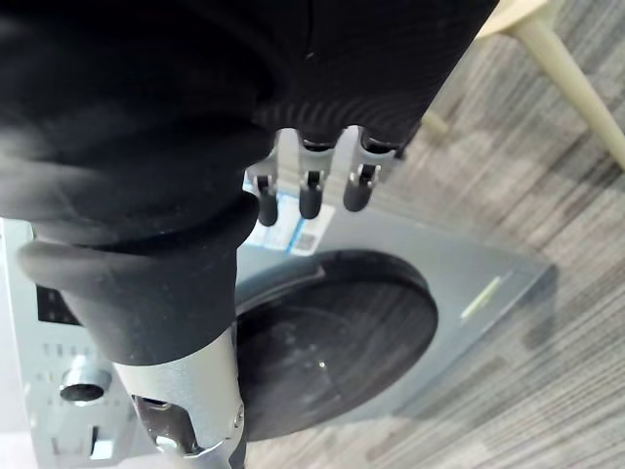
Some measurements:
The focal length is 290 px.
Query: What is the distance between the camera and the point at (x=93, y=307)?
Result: 64mm.
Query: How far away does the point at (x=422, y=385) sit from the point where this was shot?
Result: 781mm.
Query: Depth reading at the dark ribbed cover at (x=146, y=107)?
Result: 43mm.
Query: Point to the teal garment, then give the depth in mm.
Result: No teal garment in view.
